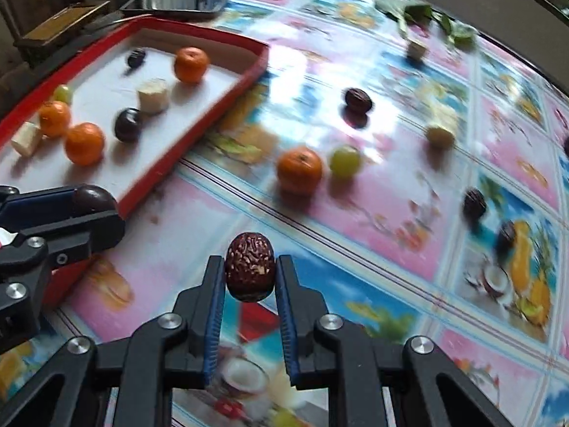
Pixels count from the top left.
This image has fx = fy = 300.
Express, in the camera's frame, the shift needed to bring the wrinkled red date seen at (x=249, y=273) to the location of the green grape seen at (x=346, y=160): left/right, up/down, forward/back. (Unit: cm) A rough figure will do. 7 cm to the right, then 5 cm up, then 9 cm forward
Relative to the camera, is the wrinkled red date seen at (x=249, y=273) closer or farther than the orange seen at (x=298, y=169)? closer
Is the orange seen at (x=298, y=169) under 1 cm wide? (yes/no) no
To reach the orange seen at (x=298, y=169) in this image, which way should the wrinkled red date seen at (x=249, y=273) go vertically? up
